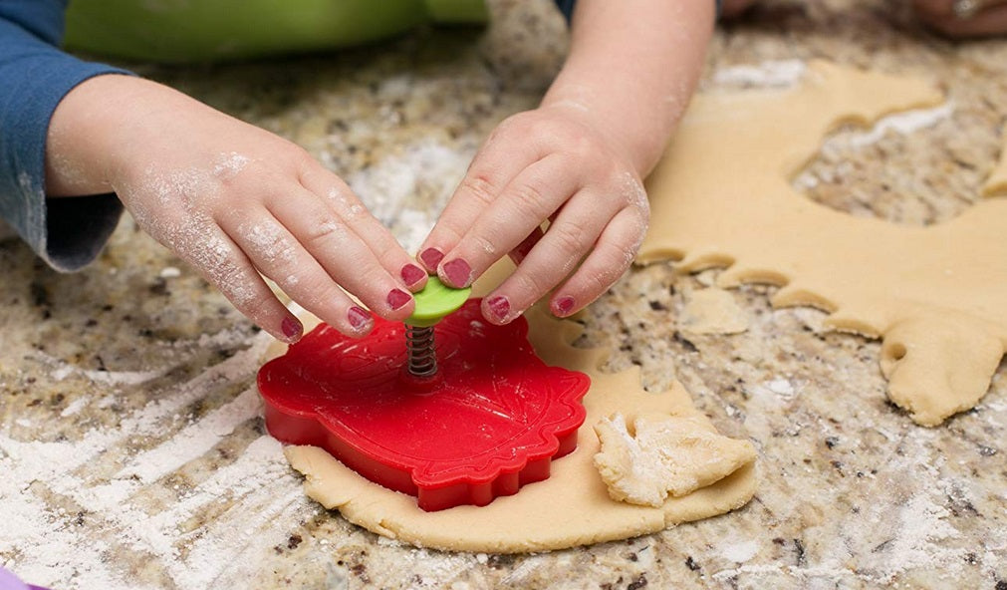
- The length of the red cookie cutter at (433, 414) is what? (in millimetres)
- It's about 93 mm long.
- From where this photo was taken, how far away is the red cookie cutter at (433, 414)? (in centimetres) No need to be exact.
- Roughly 44 cm.
